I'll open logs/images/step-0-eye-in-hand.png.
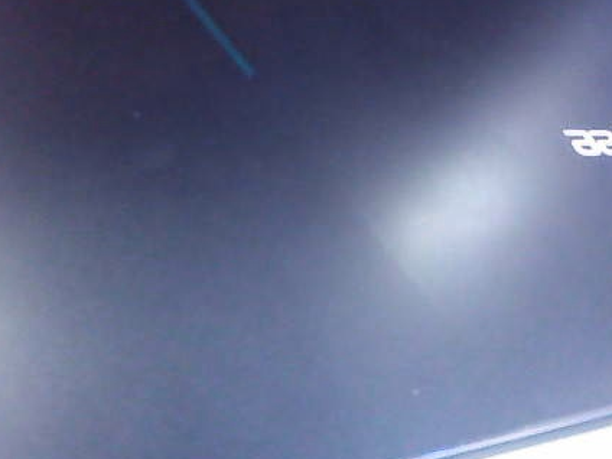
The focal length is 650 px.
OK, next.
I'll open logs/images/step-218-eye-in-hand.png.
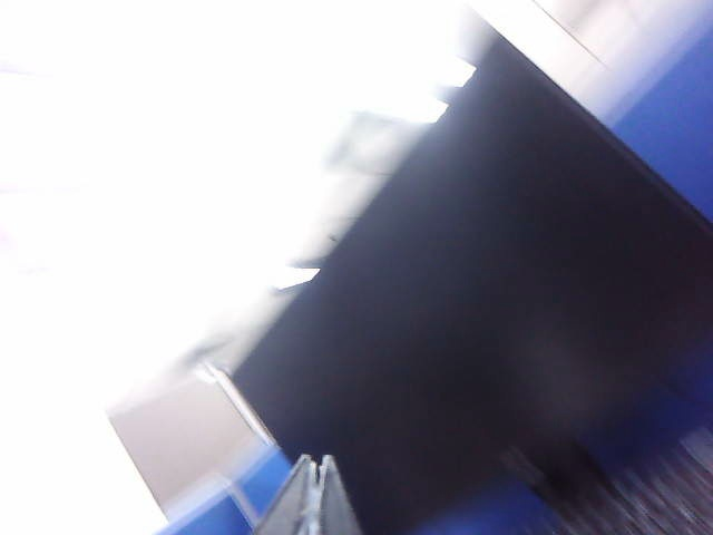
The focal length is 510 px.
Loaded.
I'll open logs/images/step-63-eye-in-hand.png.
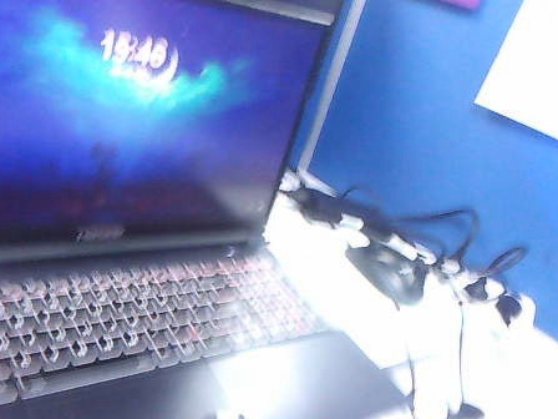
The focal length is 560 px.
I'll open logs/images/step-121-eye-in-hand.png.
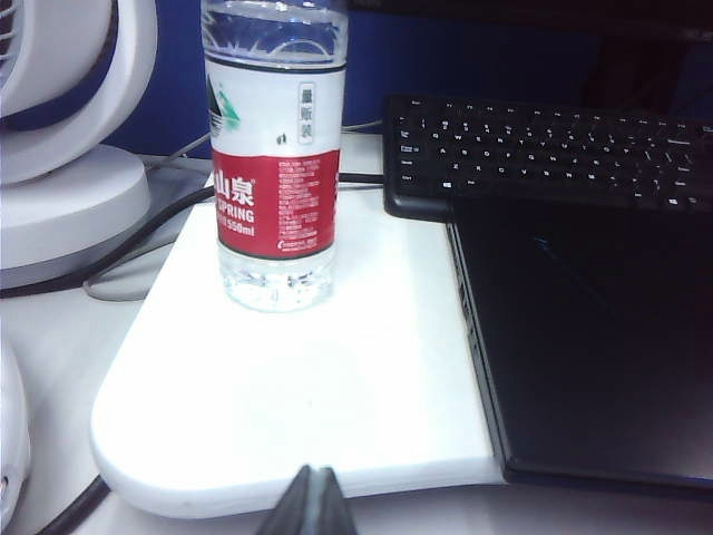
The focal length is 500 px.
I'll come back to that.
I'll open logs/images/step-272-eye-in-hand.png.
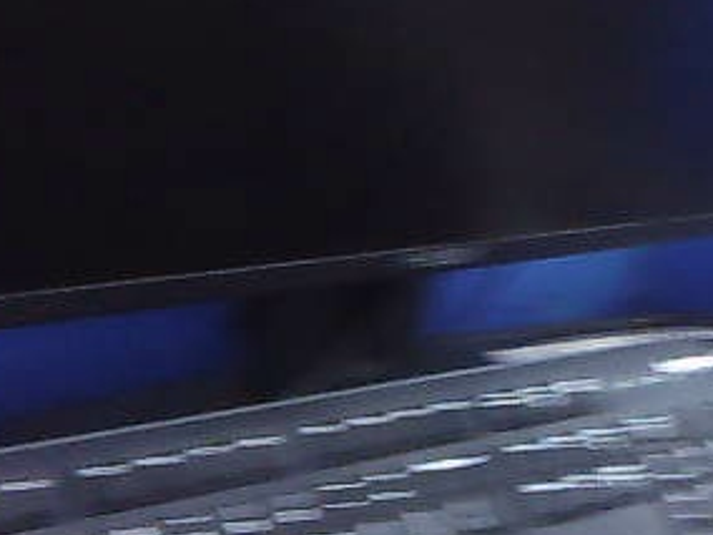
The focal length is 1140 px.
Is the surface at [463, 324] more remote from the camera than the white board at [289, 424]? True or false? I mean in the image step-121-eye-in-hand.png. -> true
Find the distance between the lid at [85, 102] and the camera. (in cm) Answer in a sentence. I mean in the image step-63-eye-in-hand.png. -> The lid at [85, 102] appears at a camera distance of 41.7 cm.
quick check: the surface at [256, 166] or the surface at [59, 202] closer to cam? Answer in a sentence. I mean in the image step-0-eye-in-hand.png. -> Out of the surface at [256, 166] and the surface at [59, 202], closest to the camera is the surface at [59, 202].
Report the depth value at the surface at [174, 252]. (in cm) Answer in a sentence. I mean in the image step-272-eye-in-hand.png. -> Relative to the camera, the surface at [174, 252] sits at a depth of 38.5 cm.
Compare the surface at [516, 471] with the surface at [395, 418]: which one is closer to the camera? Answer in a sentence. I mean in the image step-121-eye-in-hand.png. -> The surface at [516, 471] and the surface at [395, 418] differ in depth, and the closer of them is the surface at [516, 471].
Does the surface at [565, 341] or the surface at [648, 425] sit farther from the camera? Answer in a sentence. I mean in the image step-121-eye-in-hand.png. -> Of the surface at [565, 341] and the surface at [648, 425], the camera is farther from the surface at [565, 341].
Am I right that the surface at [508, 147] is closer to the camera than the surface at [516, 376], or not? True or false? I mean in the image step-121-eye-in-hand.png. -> false
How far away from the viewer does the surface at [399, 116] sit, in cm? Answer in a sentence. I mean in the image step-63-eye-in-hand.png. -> Along the camera's viewing axis, the surface at [399, 116] is 89.8 cm out.
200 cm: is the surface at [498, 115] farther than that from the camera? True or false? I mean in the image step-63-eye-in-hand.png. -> false
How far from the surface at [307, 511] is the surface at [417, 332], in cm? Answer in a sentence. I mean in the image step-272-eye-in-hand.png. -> The distance from the surface at [417, 332] to the surface at [307, 511] is 10.0 cm.
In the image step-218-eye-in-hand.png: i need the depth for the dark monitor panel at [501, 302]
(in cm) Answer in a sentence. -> The estimated depth of the dark monitor panel at [501, 302] from the camera is 54.0 cm.
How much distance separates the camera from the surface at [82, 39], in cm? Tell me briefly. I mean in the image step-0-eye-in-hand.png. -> The camera depth at the surface at [82, 39] is 14.5 cm.
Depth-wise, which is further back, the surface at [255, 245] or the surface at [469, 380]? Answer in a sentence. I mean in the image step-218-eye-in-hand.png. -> Between the surface at [255, 245] and the surface at [469, 380], the more distant from the lens is the surface at [255, 245].
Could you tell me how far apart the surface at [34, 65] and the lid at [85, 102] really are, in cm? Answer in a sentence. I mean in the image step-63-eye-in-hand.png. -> Measured in 3D, the distance from the surface at [34, 65] to the lid at [85, 102] is 4.5 cm.
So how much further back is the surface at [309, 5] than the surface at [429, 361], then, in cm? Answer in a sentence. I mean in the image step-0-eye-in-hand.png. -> Along the optical axis, the surface at [309, 5] is offset behind the surface at [429, 361] by 6.0 cm.
